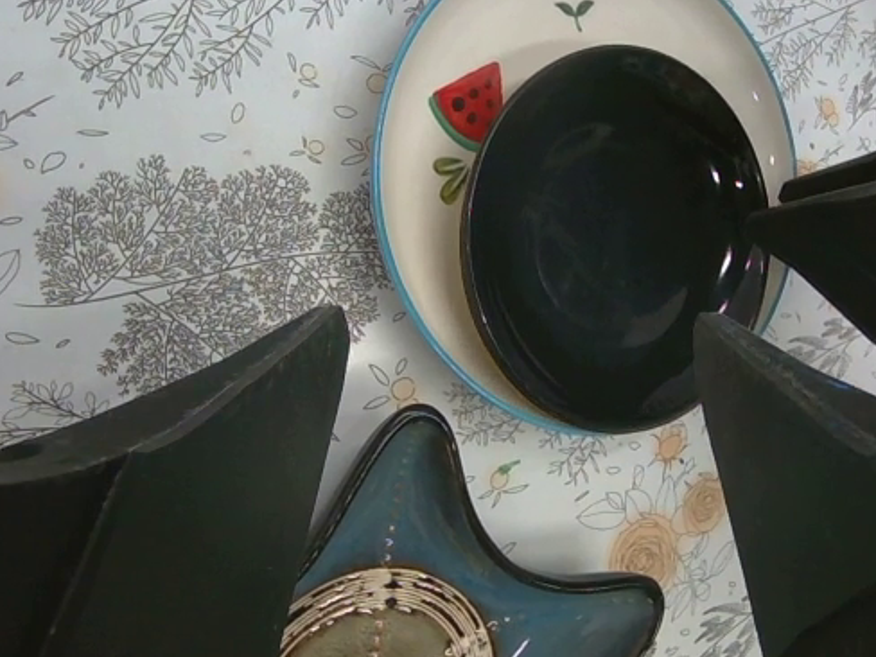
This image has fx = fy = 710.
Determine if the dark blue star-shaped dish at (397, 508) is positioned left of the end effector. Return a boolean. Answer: true
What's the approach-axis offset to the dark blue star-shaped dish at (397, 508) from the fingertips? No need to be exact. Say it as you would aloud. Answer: seven millimetres
